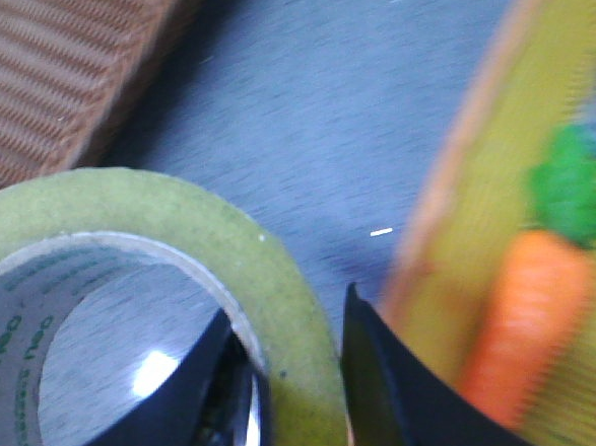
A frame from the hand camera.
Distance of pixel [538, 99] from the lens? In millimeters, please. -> It's roughly 264 mm from the lens.
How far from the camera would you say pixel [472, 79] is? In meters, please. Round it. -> Estimated at 0.32 m.
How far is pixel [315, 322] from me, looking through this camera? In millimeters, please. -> I'd say 96 mm.
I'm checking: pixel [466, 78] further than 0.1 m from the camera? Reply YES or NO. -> YES
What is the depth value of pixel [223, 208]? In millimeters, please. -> About 98 mm.
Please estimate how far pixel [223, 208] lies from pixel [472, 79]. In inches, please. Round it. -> Estimated: 10 in.
